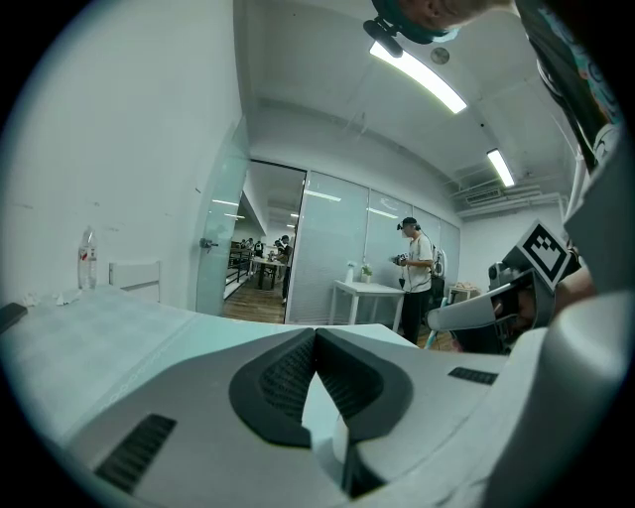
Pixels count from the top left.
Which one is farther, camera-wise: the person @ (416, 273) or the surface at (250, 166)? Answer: The surface at (250, 166).
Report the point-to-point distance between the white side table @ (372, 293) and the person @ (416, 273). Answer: 0.64 meters.
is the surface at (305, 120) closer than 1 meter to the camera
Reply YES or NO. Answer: NO.
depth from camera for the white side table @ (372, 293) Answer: 1.57 meters.
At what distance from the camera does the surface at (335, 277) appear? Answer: 2.20 meters.
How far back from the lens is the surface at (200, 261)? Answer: 1.01 meters.
